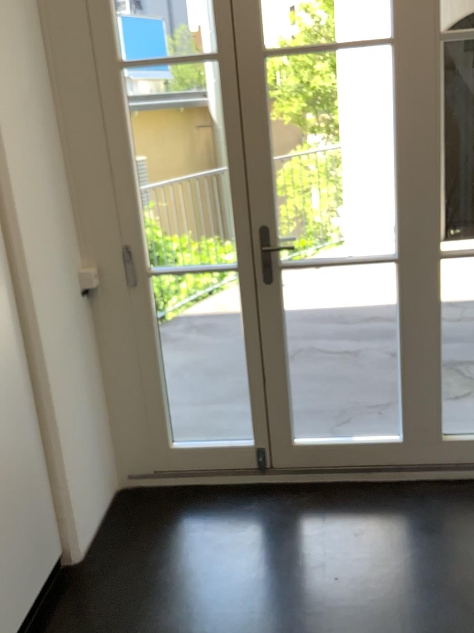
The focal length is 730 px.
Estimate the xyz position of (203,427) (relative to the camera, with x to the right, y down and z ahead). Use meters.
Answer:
(-0.14, 0.48, 3.17)

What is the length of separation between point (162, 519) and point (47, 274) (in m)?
1.10

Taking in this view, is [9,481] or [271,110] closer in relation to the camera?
[9,481]

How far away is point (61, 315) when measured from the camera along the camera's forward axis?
2.65 m

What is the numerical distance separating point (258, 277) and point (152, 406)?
0.72 metres

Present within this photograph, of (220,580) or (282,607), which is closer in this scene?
(282,607)

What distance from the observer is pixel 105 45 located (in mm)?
2728

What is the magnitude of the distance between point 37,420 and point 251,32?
1.56 m

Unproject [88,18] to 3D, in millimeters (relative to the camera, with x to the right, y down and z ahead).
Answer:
(-538, -1077, 2684)

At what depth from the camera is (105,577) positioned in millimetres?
2595

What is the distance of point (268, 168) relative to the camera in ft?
9.10

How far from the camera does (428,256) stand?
279 cm

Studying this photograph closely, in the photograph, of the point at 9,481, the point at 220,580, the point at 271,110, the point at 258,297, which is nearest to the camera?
the point at 9,481

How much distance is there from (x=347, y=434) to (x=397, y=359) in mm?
573

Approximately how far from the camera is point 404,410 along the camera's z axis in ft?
9.67

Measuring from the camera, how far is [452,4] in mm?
2563

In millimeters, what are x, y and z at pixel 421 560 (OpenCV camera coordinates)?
(643, 848, 2513)

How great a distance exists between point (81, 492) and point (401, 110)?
1.84 m

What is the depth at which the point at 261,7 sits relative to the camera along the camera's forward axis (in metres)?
2.64

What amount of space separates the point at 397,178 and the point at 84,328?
135 centimetres

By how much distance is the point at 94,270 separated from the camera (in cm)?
295

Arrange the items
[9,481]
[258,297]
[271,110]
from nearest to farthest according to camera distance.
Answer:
1. [9,481]
2. [271,110]
3. [258,297]
